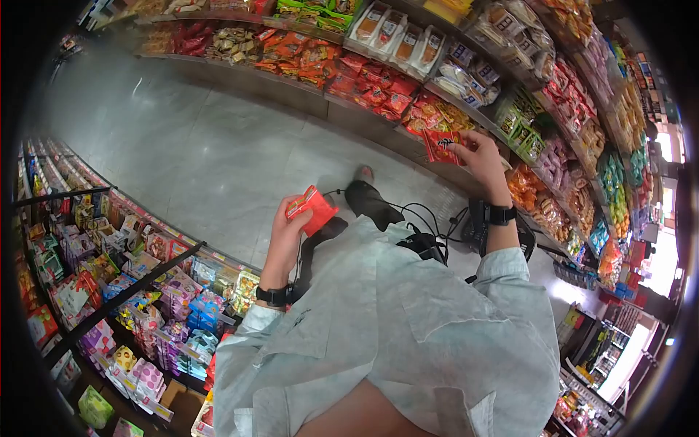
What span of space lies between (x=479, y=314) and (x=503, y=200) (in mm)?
224

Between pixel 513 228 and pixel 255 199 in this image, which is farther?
pixel 255 199

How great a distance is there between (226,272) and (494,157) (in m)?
1.403

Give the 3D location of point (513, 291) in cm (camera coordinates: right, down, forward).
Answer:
(27.3, 12.2, 29.8)

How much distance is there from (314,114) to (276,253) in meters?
1.142

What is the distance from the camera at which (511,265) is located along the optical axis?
329 mm

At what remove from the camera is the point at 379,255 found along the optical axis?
421 mm

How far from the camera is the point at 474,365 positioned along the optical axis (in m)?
0.177

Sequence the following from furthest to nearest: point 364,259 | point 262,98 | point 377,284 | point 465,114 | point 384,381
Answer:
point 262,98 → point 465,114 → point 364,259 → point 377,284 → point 384,381

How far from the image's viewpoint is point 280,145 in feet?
4.316

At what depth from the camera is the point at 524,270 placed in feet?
1.048

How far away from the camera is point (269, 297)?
15.18 inches

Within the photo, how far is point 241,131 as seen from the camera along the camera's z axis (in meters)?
1.259

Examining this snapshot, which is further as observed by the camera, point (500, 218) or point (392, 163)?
point (392, 163)

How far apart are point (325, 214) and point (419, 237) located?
0.202 m

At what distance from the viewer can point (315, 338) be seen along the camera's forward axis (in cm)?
25.5

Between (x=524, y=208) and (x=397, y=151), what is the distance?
2.909ft

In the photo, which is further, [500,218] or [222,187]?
[222,187]

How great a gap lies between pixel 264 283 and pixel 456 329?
335mm

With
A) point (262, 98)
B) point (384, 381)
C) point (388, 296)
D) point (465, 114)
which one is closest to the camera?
point (384, 381)

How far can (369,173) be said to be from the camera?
132.9 cm

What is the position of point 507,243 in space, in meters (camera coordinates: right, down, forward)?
(0.288, 0.043, 0.347)

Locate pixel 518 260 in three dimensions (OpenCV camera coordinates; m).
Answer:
(0.303, 0.074, 0.325)
